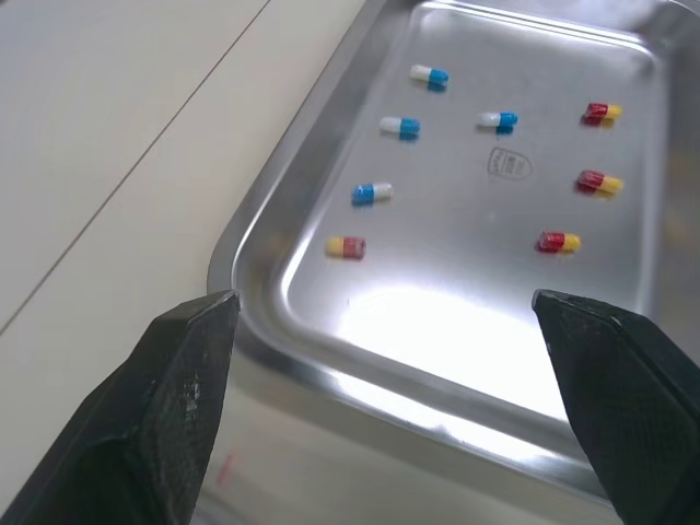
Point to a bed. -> I can't find the bed in this picture.
